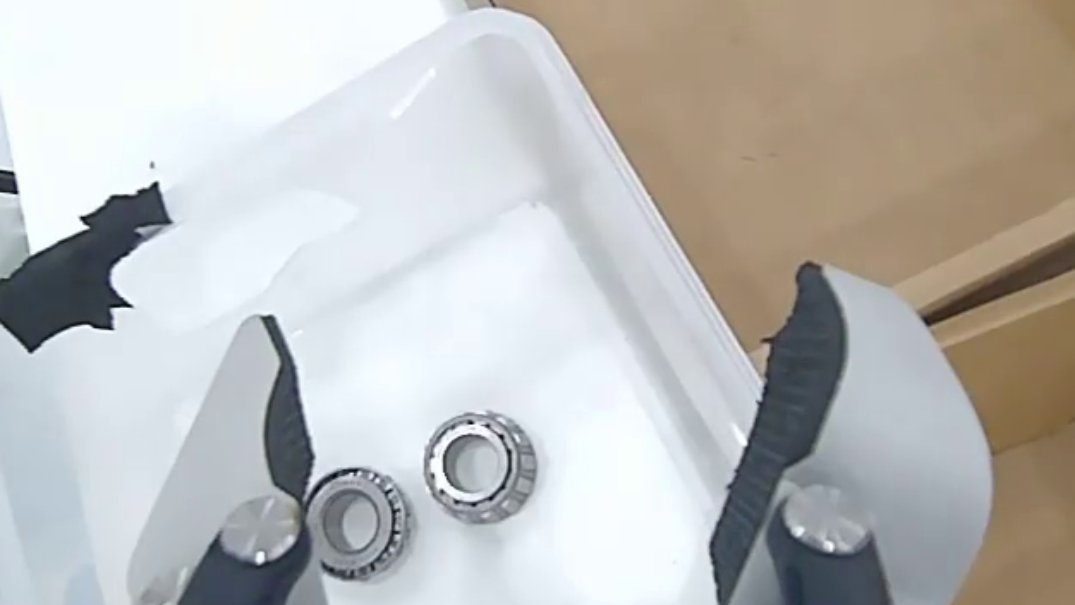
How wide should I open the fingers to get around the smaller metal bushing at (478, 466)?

~37 mm.

